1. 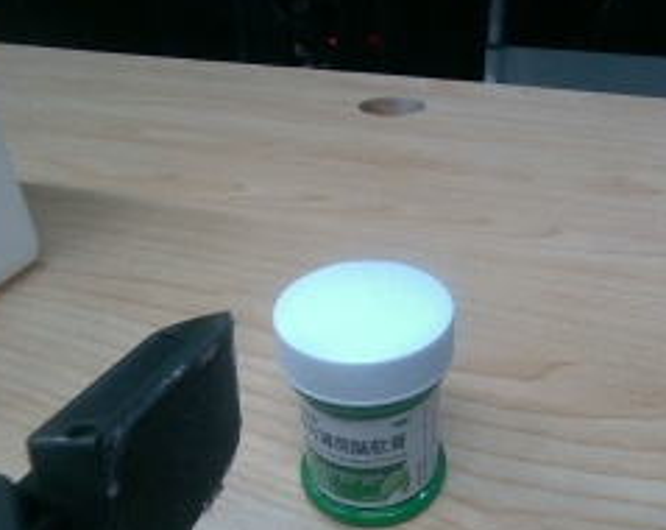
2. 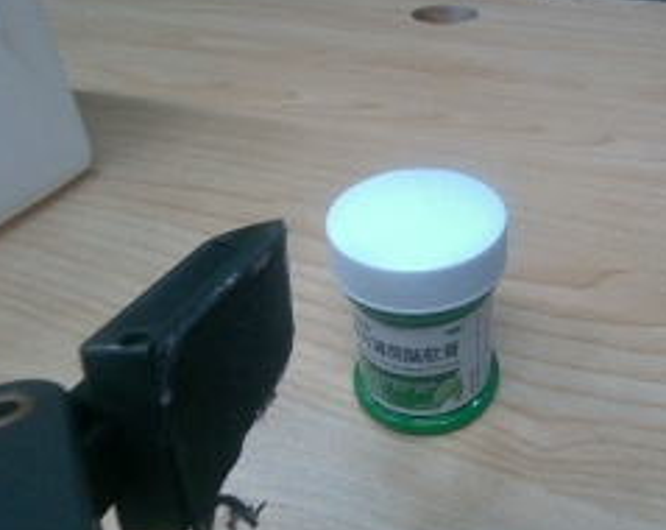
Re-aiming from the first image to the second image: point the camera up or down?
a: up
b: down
b: down
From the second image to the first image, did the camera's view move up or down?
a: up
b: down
a: up
